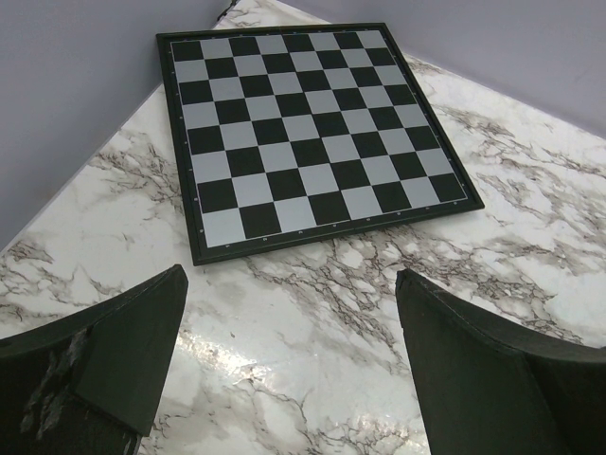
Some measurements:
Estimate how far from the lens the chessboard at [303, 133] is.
Around 0.419m.
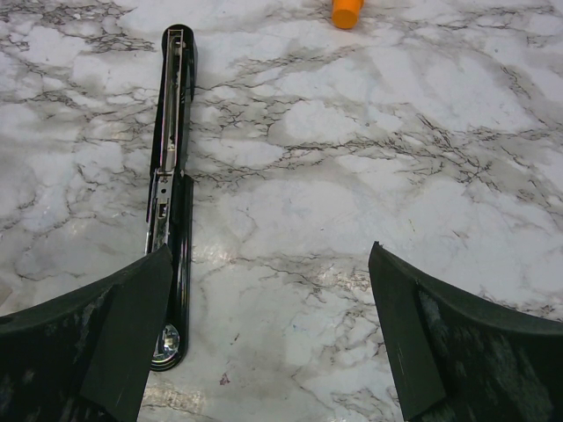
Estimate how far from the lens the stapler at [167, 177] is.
Around 0.269m.
